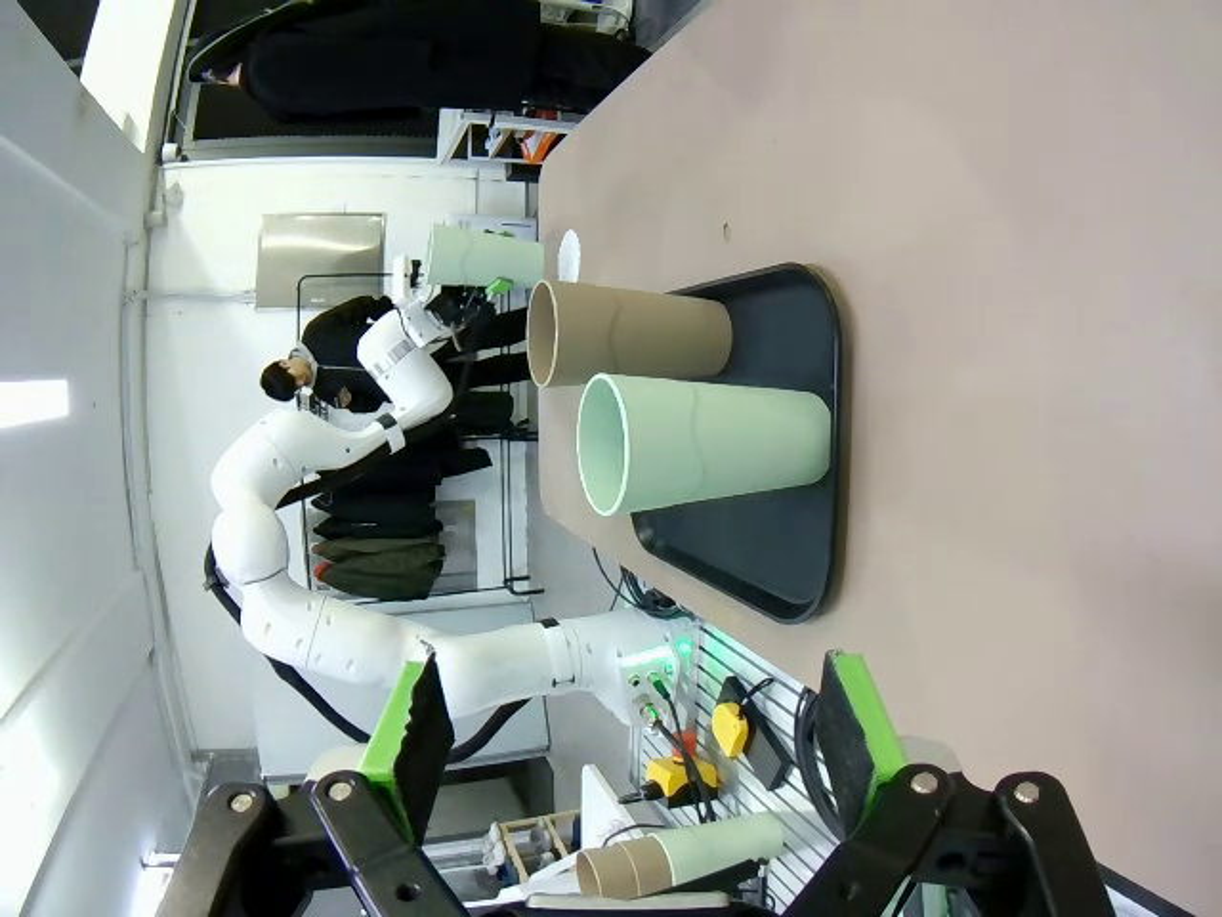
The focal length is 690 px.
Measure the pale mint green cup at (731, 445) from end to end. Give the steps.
Actual size ≈ 16.9 cm
Edge pixels: (577, 445), (829, 445)
Apparent size = 829 - 577 = 252 px
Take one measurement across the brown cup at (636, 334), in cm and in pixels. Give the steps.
Actual size ≈ 16.9 cm
Edge pixels: (527, 334), (730, 334)
Apparent size = 730 - 527 = 203 px
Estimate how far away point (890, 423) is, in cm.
40.5
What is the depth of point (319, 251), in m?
3.781
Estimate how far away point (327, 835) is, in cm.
9.5
